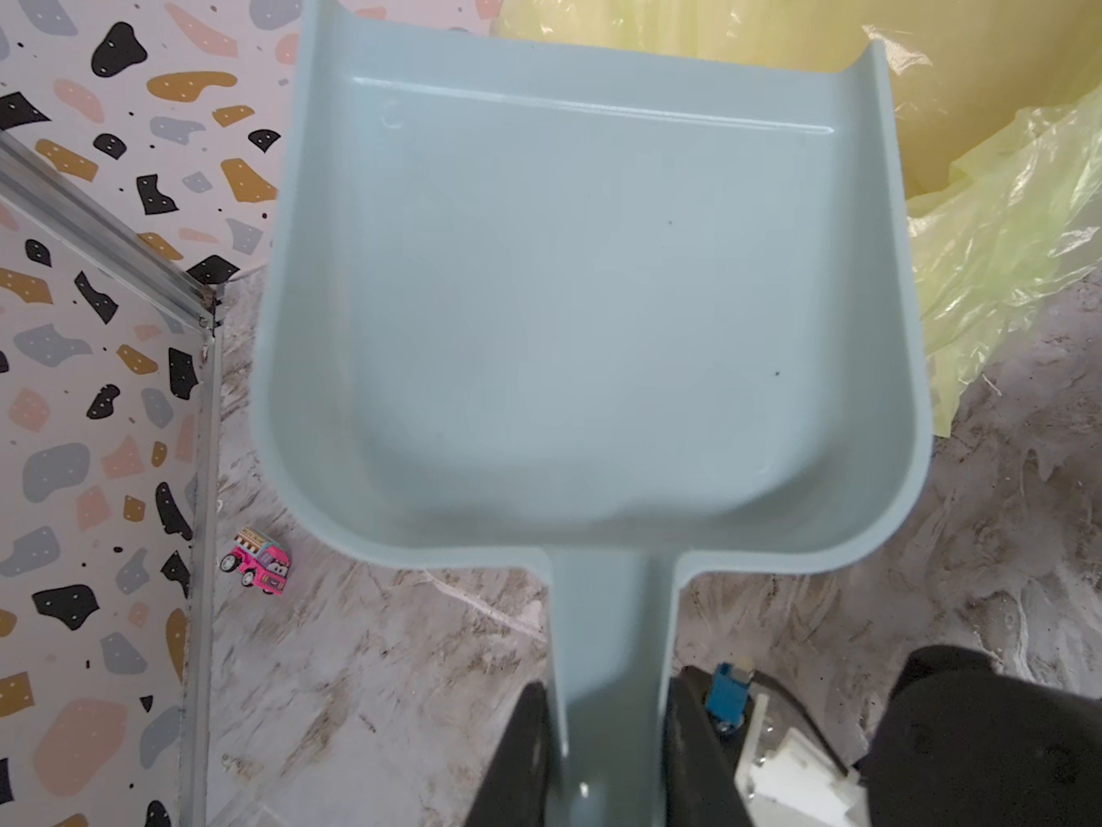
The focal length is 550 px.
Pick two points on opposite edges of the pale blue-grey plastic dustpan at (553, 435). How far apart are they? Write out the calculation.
Real size ~ 11.5 cm
Edges: (252, 395), (922, 484)
Size in the image = sqrt((922 - 252)**2 + (484 - 395)**2) = 676 px
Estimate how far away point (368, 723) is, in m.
0.382
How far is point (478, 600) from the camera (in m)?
0.401
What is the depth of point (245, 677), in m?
0.414
